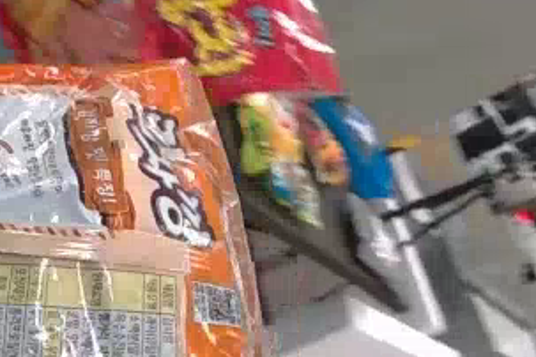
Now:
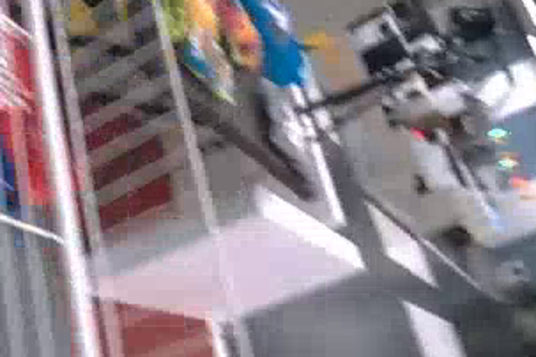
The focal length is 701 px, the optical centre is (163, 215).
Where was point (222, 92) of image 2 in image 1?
[306, 217]
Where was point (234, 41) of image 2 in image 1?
[318, 161]
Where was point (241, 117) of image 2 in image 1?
[326, 237]
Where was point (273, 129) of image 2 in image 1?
[360, 246]
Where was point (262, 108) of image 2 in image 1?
[349, 225]
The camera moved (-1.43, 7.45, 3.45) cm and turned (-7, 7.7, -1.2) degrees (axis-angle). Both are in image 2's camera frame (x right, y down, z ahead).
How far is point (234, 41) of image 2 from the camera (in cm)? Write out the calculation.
Same point in image 1: (318, 161)
Lens distortion: small
Corrected for the turn = (318, 161) rotated by (7, -7.7, 1.2) degrees = (225, 78)
Shift in y = 78 − 41 = 37 px
Pixels from centre = 78 − 215 = -137 px
Depth = (focal length × move down − pixels from centre × move ahead) / shift = (701 × 7.45 − (-137) × 3.45) / 37 = (5222.45 − (-472.65)) / 37 = 5695.1 / 37 = 153.9 cm
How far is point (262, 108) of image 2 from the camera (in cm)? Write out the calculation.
Same point in image 1: (349, 225)
Lens distortion: small
Corrected for the turn = (349, 225) rotated by (7, -7.7, 1.2) degrees = (252, 143)
Shift in y = 143 − 108 = 35 px
Pixels from centre = 143 − 215 = -72 px
Depth = (focal length × move down − pixels from centre × move ahead) / shift = (701 × 7.45 − (-72) × 3.45) / 35 = (5222.45 − (-248.4)) / 35 = 5470.85 / 35 = 156.3 cm
